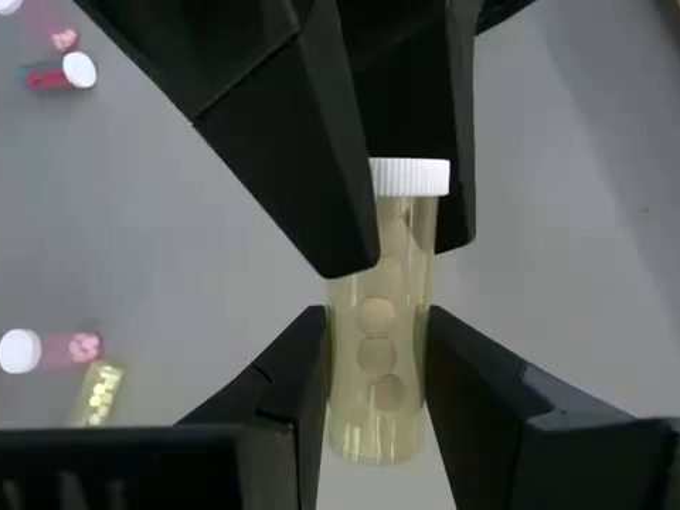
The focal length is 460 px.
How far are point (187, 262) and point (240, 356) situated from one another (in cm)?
7.8

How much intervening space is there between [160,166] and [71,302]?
12.3cm

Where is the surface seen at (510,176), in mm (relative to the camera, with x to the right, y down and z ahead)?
(106, -49, 283)

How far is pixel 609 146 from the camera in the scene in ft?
0.892

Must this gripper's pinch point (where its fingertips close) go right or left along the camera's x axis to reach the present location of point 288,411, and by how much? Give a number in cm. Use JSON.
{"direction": "left", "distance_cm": 1.7}

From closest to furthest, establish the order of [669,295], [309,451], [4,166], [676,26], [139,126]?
[309,451]
[669,295]
[676,26]
[139,126]
[4,166]

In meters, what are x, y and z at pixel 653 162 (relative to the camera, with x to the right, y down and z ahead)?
(0.183, -0.054, 0.265)

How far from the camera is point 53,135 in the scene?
37.5 centimetres

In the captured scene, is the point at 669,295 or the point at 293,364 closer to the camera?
the point at 293,364

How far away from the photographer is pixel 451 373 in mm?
85

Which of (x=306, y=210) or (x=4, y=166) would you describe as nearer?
(x=306, y=210)

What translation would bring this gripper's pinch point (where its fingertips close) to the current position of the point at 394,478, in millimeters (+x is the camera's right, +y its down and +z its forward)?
(22, 114, 162)

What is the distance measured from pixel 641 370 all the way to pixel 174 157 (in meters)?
0.333

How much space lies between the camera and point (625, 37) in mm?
279

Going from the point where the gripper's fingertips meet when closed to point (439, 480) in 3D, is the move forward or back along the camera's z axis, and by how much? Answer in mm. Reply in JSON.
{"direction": "forward", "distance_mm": 156}

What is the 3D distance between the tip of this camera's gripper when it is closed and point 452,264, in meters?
0.185

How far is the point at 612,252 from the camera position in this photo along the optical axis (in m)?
0.263

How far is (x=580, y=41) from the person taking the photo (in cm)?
28.6

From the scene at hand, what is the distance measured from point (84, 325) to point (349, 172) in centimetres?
33.5

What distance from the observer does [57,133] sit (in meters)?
0.374

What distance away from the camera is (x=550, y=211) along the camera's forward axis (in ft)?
0.900

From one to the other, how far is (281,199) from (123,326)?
299 millimetres

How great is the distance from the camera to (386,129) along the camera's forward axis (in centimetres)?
10.9

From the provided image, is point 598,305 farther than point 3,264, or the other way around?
point 3,264

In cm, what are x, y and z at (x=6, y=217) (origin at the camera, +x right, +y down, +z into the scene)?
(-27.5, -3.1, 37.4)

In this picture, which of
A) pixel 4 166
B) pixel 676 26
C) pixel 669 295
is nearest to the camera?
pixel 669 295

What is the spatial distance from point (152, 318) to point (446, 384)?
28.5cm
